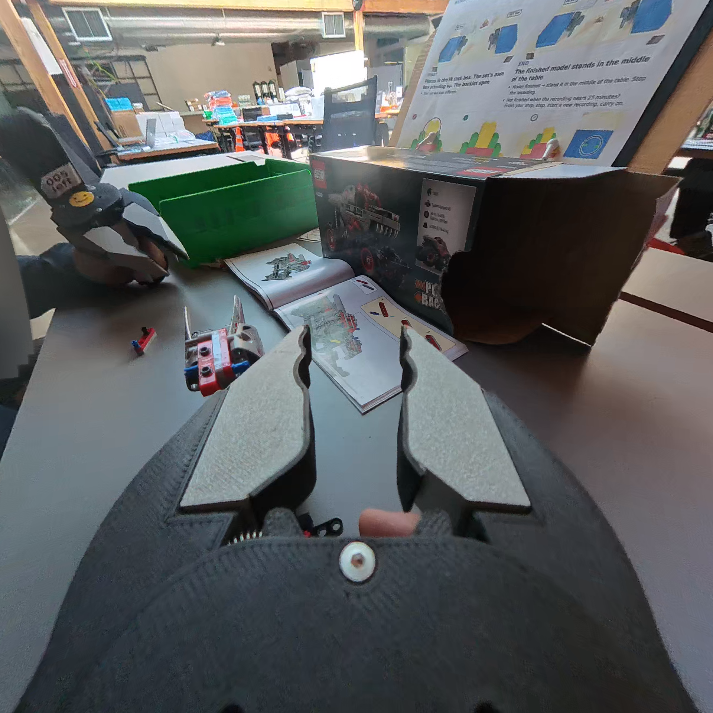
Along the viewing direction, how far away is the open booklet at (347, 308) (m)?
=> 0.345
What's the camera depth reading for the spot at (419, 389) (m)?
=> 0.094
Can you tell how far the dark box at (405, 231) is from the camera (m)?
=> 0.295
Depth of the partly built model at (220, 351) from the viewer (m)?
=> 0.164
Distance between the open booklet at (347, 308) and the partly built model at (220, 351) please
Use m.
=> 0.199
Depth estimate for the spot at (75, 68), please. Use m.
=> 4.665
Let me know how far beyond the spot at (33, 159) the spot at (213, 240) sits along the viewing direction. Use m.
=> 0.177
